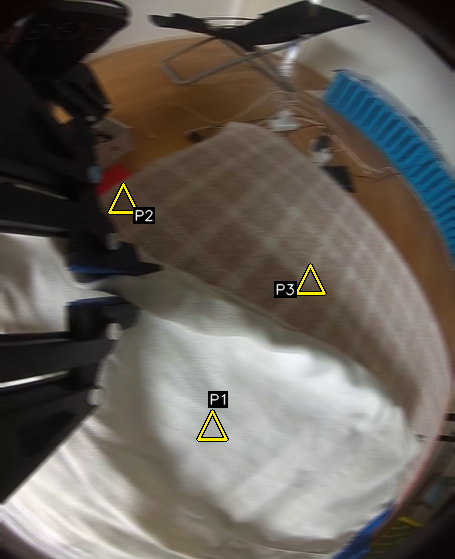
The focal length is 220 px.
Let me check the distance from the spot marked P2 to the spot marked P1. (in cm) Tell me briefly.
Straight line: 17.7 cm.
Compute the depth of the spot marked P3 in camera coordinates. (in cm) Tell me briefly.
Depth: 16.1 cm.
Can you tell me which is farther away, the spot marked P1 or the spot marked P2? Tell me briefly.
That would be the spot marked P2.
